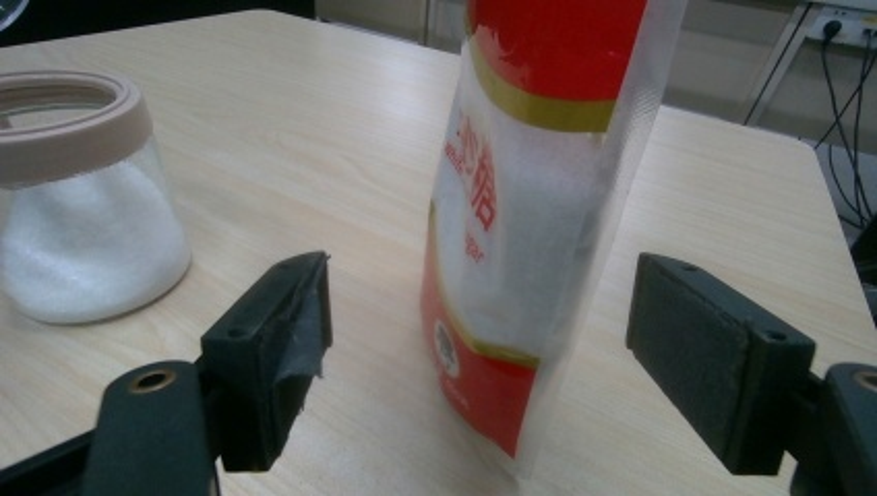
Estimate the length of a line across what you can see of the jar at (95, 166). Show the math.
Physical span ≈ 11.3 cm
Edge pixels: (95, 75), (95, 321)
Span in pixels = 321 - 75 = 246 px
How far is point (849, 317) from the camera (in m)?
0.26
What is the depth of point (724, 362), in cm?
7.3
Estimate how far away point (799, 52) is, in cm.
138.0
